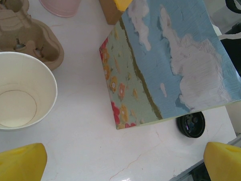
Please report the distance between the lens and the unlidded paper cup at (17, 96). I need it in mm. Answer: approx. 258mm
Of the point at (14, 168) and the loose black lid at (191, 124), which lies nearer to the camera? Answer: the point at (14, 168)
Which one is more distant from the lens: the point at (184, 119) or the tabletop at (86, 149)? Answer: the point at (184, 119)
Is the point at (168, 7) more distant from the camera than 100mm? (yes/no) Answer: yes
